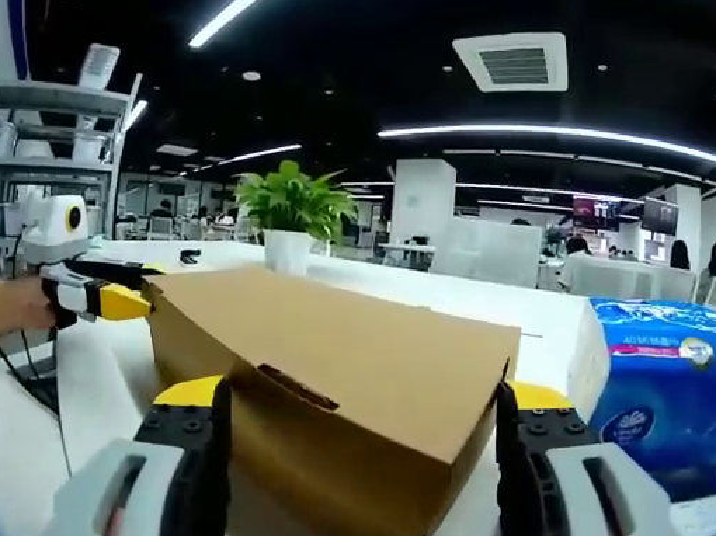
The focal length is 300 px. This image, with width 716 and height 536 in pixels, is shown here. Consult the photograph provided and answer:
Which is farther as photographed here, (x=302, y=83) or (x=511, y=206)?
(x=511, y=206)

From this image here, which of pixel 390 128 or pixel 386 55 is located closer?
pixel 386 55

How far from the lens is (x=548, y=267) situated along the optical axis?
261.2cm

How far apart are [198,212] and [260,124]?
85.16 inches

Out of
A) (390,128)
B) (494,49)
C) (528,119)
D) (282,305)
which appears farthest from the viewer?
(390,128)

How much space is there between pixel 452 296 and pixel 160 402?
755mm

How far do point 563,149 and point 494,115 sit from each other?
1.749 metres

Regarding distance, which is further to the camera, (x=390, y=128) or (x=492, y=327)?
(x=390, y=128)

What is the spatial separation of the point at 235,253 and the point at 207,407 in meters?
1.266

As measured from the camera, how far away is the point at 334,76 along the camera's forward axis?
2.797m

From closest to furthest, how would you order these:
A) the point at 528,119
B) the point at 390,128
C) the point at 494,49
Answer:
1. the point at 494,49
2. the point at 528,119
3. the point at 390,128

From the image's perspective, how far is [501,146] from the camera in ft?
14.065

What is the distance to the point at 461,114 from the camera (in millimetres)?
3288

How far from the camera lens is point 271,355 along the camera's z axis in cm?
11.7

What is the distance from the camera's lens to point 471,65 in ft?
6.659

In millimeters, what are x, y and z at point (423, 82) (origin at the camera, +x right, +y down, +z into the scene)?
(726, -2023, 2715)

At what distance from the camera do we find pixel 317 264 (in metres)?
1.157

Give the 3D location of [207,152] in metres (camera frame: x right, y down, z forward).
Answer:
(-2.848, -2.149, 4.734)

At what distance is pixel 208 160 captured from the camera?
4.938m

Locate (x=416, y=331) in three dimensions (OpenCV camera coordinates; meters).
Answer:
(0.032, 0.035, 0.158)

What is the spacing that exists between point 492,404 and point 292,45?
10.307 ft

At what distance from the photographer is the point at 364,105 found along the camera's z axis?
3.490 meters

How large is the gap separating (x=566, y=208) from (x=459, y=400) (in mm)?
6080
